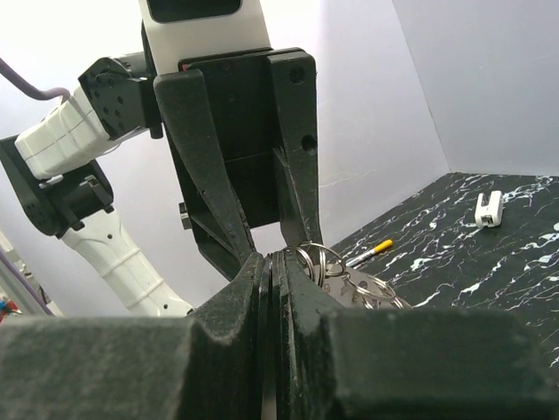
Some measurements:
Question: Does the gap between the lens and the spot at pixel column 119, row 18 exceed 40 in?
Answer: No

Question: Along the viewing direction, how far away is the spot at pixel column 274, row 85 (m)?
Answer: 0.159 m

